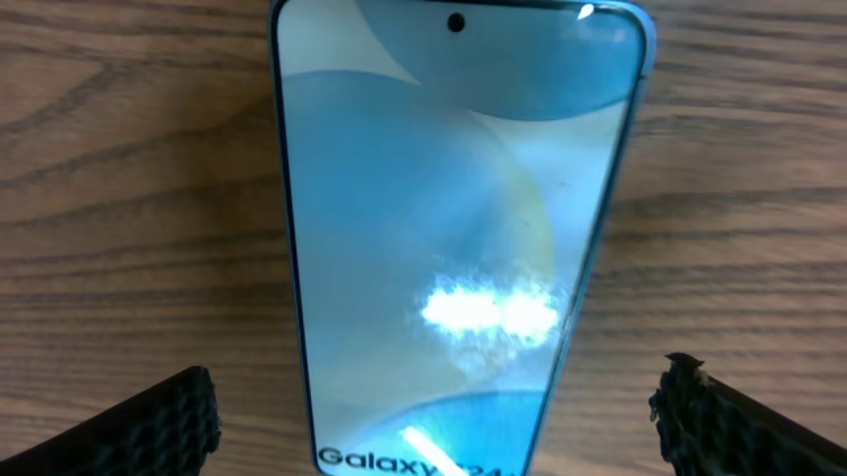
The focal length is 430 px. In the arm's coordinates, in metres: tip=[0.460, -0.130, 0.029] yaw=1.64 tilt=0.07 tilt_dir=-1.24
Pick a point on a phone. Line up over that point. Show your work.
Phone: at (457, 103)
Going straight down, the gripper lands at: (427, 322)
Error right in the picture ≈ 0.005 m
Error up in the picture ≈ 0.058 m
Picture right, in the arm's axes = (cos(yaw), sin(yaw)) = (cos(1.64), sin(1.64)) = (-0.069, 0.998)
Picture up, in the arm's axes = (-sin(yaw), cos(yaw)) = (-0.998, -0.069)
Move = error right * picture right + error up * picture up = 0.005 * (-0.069, 0.998) + 0.058 * (-0.998, -0.069) = (-0.058, 0.001) m
New position = tip + move = (0.460, -0.130) + (-0.058, 0.001) = (0.402, -0.129) m
Distance to move = sqrt((-0.058)^2 + 0.001^2) = 0.058 m
Lined up already (within 0.02 m)? 0.058 >= 0.02, so no
